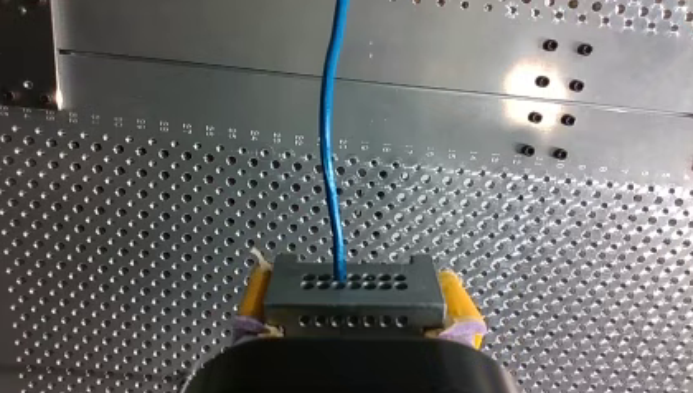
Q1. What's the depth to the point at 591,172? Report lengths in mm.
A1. about 458 millimetres

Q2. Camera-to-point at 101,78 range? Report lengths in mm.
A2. about 433 millimetres

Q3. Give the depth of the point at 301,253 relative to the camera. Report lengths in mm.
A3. about 482 millimetres

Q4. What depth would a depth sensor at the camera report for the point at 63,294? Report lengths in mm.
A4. about 491 millimetres

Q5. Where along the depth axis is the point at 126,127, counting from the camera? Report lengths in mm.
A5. about 445 millimetres

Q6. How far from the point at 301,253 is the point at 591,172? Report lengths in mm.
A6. about 281 millimetres

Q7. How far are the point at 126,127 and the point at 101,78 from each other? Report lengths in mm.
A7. about 45 millimetres

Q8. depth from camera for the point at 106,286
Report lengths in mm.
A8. about 493 millimetres

